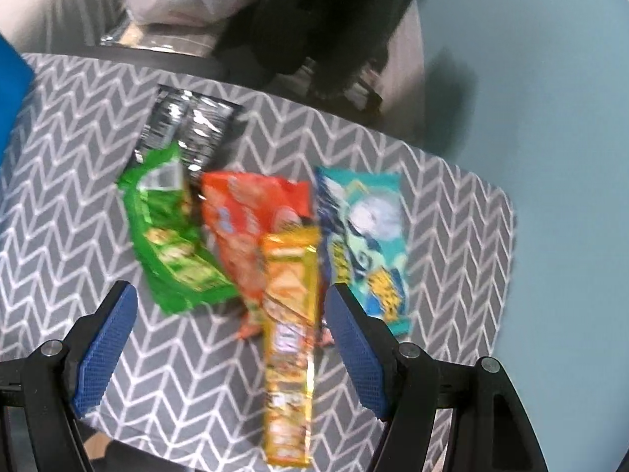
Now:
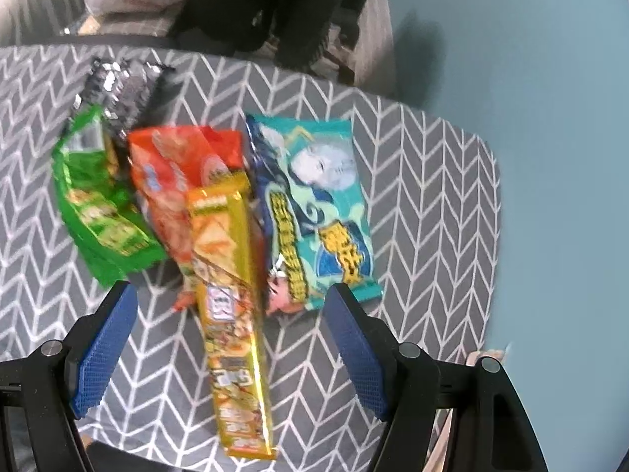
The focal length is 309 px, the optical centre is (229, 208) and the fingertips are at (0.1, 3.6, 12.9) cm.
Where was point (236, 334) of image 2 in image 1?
[297, 364]
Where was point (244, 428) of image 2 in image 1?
[289, 440]
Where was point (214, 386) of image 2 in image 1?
[268, 405]
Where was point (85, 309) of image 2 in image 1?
[141, 331]
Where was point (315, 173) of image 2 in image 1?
[367, 224]
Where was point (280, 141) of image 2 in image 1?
[342, 193]
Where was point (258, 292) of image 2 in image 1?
[316, 328]
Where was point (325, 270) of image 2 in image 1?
[370, 310]
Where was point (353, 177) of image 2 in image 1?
[398, 229]
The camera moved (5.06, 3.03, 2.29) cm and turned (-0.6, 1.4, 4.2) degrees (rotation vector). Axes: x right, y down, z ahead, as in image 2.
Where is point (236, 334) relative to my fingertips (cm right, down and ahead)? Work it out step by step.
Match in image 1: (297, 364)
Lens distortion: too large to triangulate
Estimated depth ~ 19.0 cm
Right of the camera ~ 0.5 cm
Down from the camera ~ 8.2 cm
Offset = (right, down, depth) - fingertips = (0.5, 8.2, 19.0) - (0.1, 3.6, 12.9) = (0.4, 4.6, 6.1) cm
If I closed now, would that point be between the fingertips? no
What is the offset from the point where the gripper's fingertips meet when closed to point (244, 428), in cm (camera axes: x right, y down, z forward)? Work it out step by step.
Match in image 1: (289, 440)
Lens distortion: too large to triangulate
Estimated depth ~ 18.8 cm
Right of the camera ~ 1.1 cm
Down from the camera ~ 16.4 cm
Offset = (right, down, depth) - fingertips = (1.1, 16.4, 18.8) - (0.1, 3.6, 12.9) = (1.0, 12.8, 5.9) cm
If I closed now, would that point be between the fingertips? no
